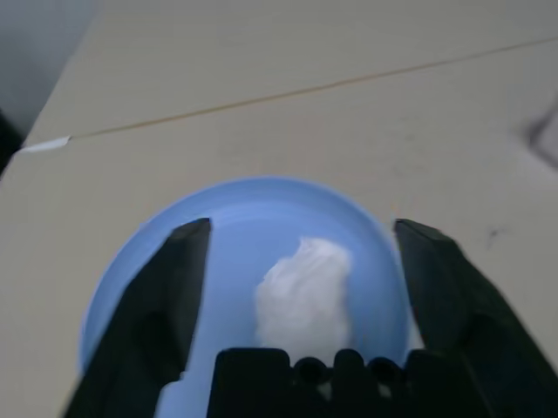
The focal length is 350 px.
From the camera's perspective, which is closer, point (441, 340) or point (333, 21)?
point (441, 340)

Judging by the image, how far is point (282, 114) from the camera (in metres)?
0.390

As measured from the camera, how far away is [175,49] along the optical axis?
1.806 feet

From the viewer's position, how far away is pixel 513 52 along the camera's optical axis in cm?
40.6

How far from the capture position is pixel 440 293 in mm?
92

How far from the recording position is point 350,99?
0.389m

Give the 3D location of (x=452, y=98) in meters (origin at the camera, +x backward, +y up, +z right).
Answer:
(-0.364, 0.119, 0.187)

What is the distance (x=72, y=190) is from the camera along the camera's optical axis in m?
0.355

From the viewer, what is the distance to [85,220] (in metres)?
0.323

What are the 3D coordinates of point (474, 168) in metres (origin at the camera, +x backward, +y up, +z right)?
(-0.296, 0.036, 0.171)

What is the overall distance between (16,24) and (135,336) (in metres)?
1.805

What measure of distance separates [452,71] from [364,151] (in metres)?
0.172

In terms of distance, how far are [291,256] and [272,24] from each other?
1.509 ft

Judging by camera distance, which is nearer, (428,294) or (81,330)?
(428,294)

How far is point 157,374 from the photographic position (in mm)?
83

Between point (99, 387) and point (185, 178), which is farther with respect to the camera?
point (185, 178)

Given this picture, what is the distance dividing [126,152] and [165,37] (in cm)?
31.0

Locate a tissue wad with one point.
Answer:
[306,300]
